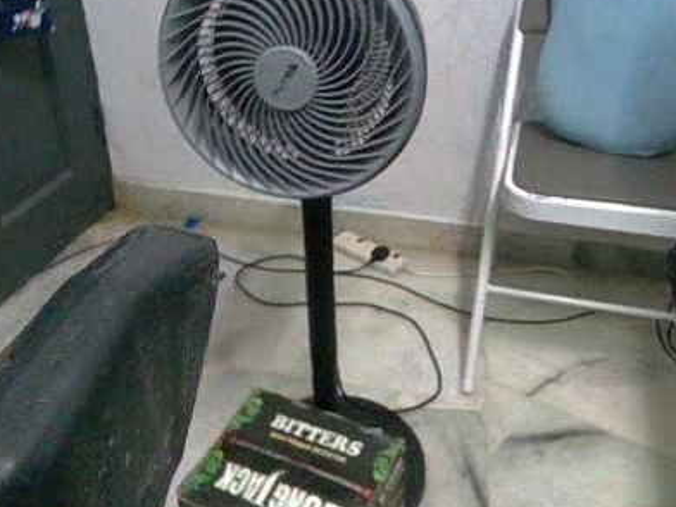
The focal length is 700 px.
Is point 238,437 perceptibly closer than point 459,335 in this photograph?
Yes

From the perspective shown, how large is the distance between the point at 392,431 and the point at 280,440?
0.844ft

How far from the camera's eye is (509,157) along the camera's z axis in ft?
3.78

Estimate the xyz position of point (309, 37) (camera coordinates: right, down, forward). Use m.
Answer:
(-0.027, -0.208, 0.669)

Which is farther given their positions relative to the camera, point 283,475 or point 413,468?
point 413,468

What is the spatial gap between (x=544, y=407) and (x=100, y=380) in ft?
4.09

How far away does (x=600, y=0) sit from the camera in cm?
112.1

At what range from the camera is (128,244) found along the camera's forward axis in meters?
0.09

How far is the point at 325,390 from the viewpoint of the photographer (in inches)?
40.83

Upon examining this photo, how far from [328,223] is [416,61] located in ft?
0.97

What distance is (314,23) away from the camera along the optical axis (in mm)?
662

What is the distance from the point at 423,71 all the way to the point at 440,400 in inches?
28.96

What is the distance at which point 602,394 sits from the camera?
125.2cm

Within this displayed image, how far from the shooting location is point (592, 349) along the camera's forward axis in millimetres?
1354

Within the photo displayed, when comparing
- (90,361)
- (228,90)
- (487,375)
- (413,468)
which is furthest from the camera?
(487,375)

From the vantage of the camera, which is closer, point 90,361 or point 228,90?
point 90,361

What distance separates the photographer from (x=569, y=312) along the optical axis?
144.3 centimetres

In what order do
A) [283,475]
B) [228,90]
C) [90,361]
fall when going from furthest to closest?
[283,475]
[228,90]
[90,361]

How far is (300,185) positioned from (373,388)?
2.059 ft

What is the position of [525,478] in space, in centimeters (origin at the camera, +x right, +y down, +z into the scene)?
(29.2, 35.0, 110.1)

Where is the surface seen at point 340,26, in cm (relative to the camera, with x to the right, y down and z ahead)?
(0.2, -21.5, 65.7)

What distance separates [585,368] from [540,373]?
0.293 feet

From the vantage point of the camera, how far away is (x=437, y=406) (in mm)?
1232
